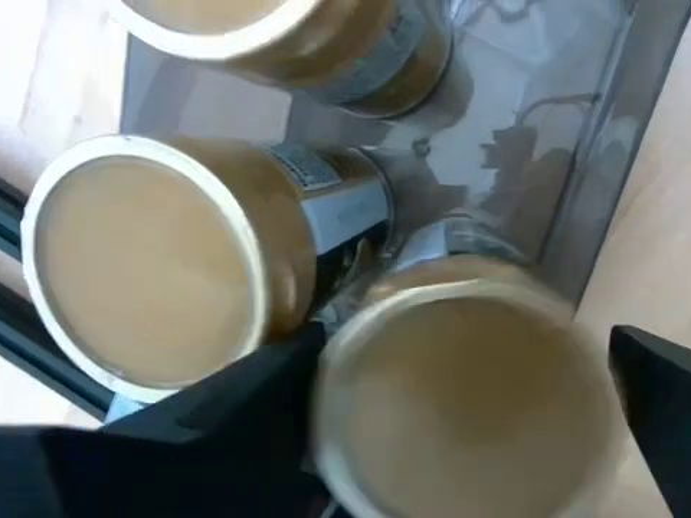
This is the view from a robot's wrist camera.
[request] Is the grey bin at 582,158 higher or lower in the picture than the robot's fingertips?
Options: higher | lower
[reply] higher
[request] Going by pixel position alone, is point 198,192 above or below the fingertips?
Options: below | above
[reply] above
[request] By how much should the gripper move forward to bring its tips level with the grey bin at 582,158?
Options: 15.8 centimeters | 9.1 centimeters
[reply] 9.1 centimeters
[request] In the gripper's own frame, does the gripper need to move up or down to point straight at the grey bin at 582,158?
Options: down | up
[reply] up
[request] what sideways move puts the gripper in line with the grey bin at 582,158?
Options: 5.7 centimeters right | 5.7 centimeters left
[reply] 5.7 centimeters right
